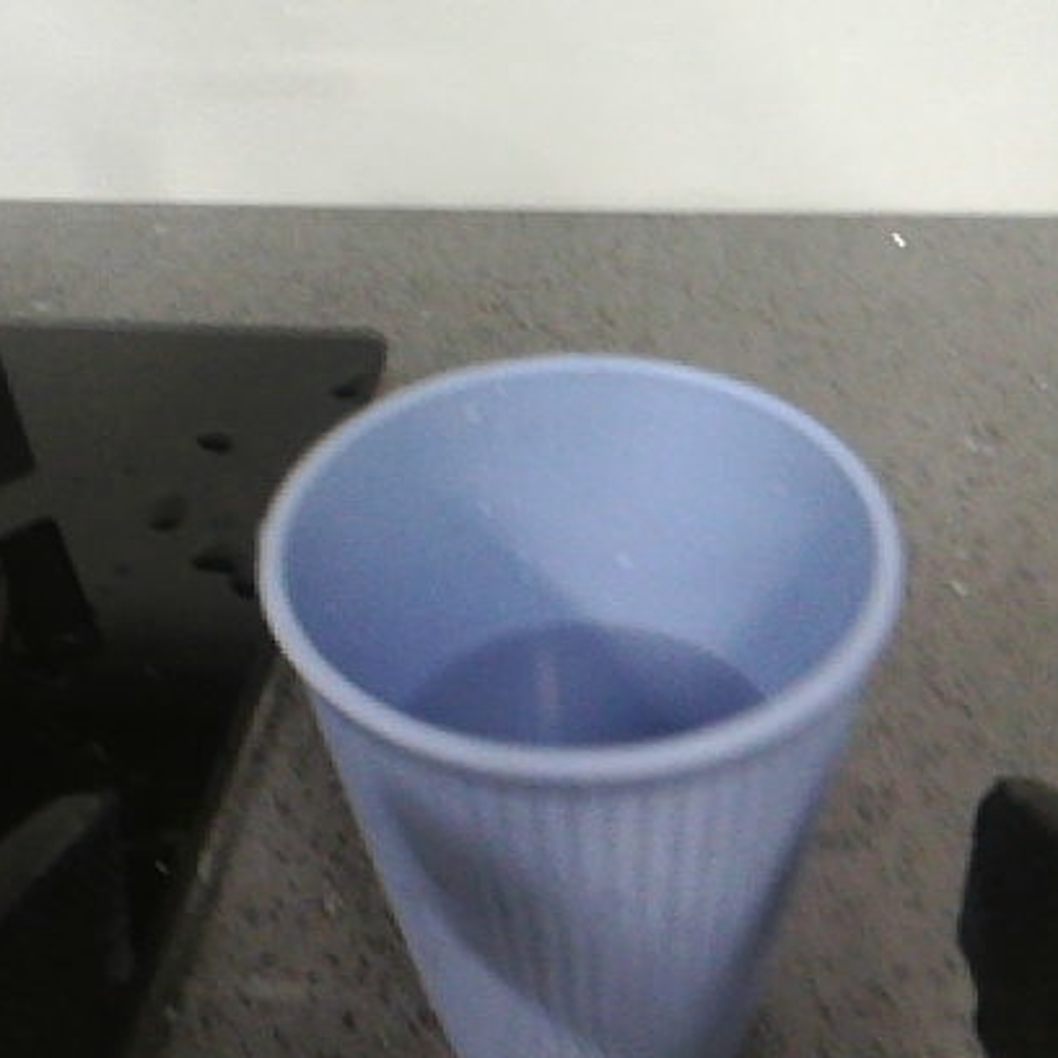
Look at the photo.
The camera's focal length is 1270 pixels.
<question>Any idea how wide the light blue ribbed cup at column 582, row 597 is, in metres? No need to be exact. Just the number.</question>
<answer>0.08</answer>
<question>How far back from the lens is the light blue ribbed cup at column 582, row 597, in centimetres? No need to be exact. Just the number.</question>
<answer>22</answer>
